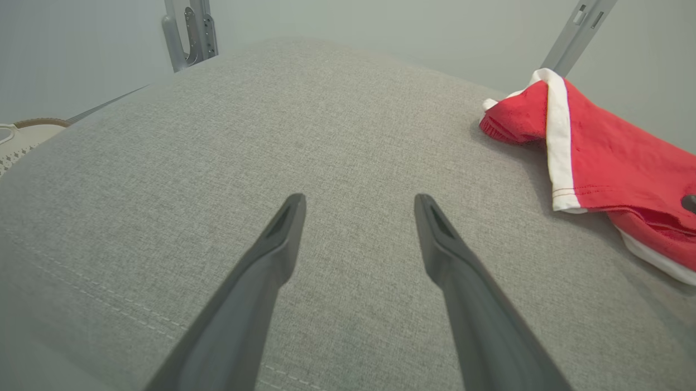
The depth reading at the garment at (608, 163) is 22 centimeters.
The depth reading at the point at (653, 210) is 19 centimeters.
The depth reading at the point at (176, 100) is 26 centimeters.
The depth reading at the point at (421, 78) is 38 centimeters.
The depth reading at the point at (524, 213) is 22 centimeters.
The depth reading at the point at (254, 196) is 20 centimeters.
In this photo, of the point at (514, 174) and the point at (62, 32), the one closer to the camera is the point at (514, 174).
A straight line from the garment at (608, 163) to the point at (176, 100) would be 40 centimeters long.
